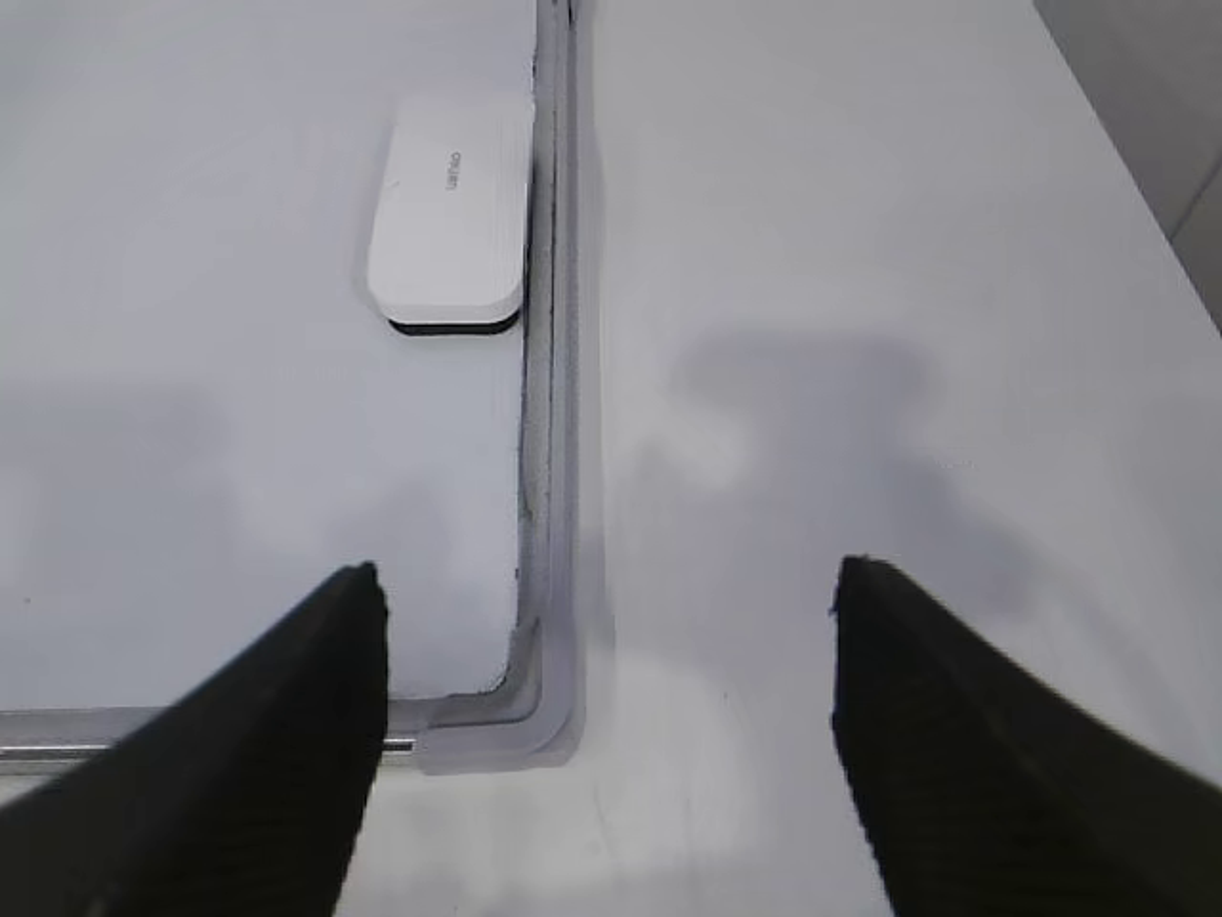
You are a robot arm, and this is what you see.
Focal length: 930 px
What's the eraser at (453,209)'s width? about 61 mm
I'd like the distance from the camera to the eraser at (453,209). about 379 mm
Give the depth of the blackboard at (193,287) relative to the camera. about 391 mm
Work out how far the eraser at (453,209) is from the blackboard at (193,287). about 114 mm
